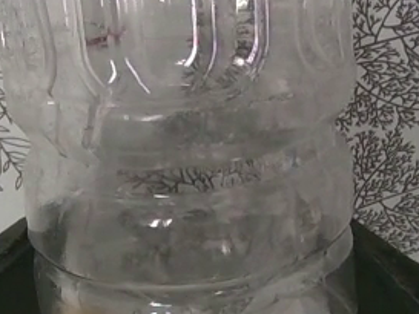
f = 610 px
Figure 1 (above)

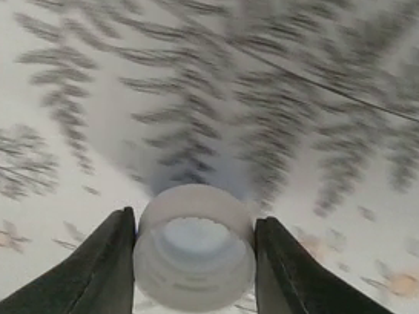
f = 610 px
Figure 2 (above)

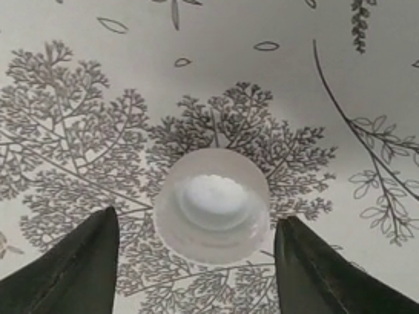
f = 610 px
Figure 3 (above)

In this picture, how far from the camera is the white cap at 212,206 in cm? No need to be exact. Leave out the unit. 17
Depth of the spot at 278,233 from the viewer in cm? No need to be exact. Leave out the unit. 14
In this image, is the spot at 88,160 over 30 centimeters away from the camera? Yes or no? No.
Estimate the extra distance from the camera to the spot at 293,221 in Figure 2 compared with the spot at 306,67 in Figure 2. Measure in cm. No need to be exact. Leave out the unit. 2
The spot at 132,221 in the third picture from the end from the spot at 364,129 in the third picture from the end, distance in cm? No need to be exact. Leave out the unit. 7
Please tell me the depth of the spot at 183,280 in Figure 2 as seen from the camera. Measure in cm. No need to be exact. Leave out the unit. 15
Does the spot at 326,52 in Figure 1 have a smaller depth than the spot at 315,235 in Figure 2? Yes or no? Yes.
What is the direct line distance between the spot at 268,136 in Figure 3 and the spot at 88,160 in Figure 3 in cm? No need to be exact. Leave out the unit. 5
